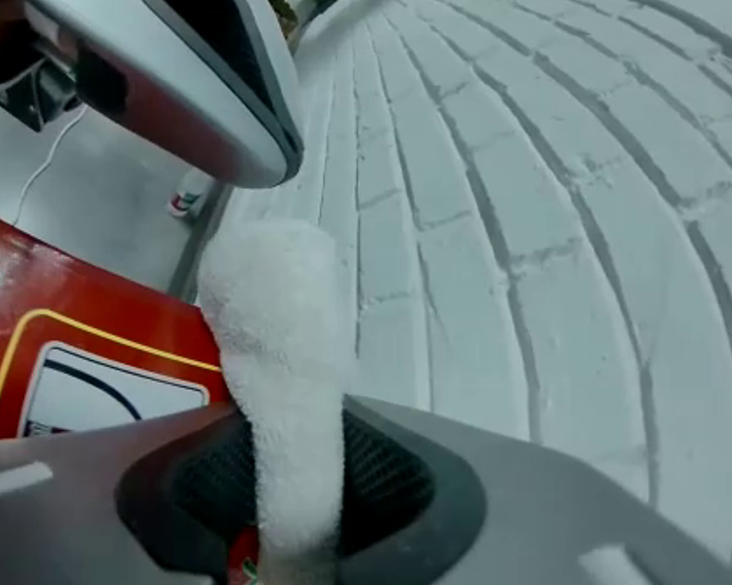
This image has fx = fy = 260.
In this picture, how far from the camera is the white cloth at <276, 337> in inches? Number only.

3.3

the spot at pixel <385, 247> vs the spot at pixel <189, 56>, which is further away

spot at pixel <385, 247>

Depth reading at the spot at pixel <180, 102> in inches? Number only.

1.8

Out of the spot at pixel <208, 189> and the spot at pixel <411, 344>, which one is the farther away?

spot at pixel <208, 189>

